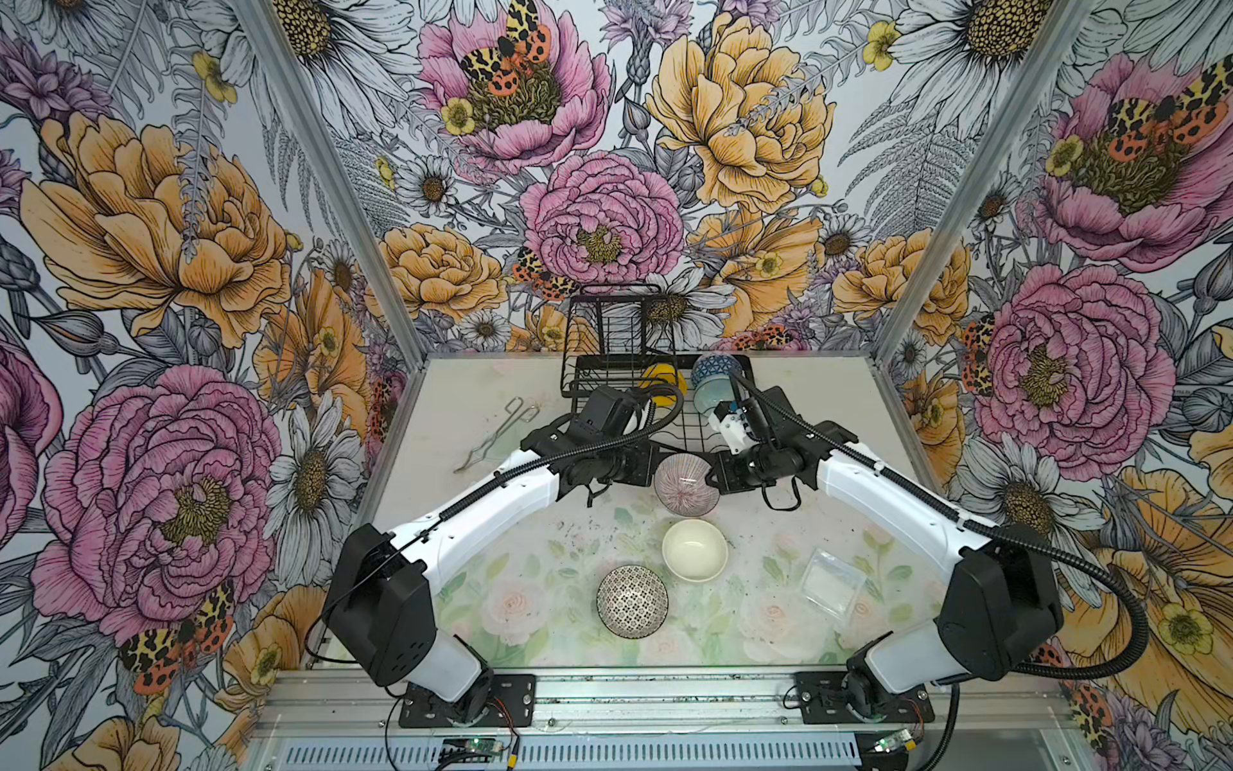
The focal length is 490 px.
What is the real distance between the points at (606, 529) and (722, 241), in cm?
64.2
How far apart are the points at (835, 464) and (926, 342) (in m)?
0.72
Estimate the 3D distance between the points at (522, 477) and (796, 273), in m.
0.83
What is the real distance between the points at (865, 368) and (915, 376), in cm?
11.2
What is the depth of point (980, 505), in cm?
94.1
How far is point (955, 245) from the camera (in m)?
1.00
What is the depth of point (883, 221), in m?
1.01
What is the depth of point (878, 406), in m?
1.16
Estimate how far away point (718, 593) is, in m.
0.86
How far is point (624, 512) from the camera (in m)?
0.96
